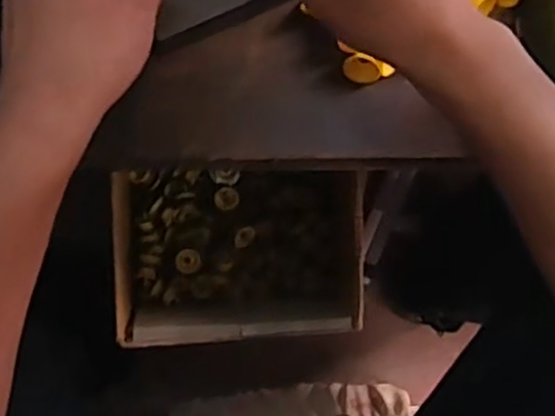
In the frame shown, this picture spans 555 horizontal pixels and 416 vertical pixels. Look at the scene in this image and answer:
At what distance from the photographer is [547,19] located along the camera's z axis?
0.434m

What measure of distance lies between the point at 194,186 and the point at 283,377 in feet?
0.909

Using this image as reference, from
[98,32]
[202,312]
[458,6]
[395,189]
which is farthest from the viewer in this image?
[395,189]

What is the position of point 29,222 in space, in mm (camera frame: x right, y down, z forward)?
(-107, 6, 303)

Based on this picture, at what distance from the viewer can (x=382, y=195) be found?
87.4 cm

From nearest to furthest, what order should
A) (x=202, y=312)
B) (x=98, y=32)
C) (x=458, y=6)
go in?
(x=98, y=32) < (x=458, y=6) < (x=202, y=312)

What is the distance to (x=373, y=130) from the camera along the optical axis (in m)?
0.455

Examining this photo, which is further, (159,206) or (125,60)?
(159,206)

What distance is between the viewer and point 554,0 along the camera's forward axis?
0.428 meters

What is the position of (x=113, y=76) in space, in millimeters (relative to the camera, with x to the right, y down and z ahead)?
(-72, -58, 310)

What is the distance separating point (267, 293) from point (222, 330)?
3.68 inches

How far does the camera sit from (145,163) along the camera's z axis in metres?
0.442

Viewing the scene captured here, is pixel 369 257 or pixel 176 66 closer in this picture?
pixel 176 66

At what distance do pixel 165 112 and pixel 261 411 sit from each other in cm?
43.7

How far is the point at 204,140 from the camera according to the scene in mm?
446

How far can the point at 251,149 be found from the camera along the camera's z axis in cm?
44.8

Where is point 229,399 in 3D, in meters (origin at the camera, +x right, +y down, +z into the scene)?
(-0.057, 0.227, 0.830)

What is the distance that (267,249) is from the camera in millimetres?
740

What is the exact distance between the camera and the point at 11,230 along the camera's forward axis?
29.7cm

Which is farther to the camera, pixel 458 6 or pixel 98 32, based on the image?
pixel 458 6

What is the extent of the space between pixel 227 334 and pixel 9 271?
376mm

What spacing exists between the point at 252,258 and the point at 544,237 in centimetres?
40.7

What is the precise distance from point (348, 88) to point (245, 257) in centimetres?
31.9
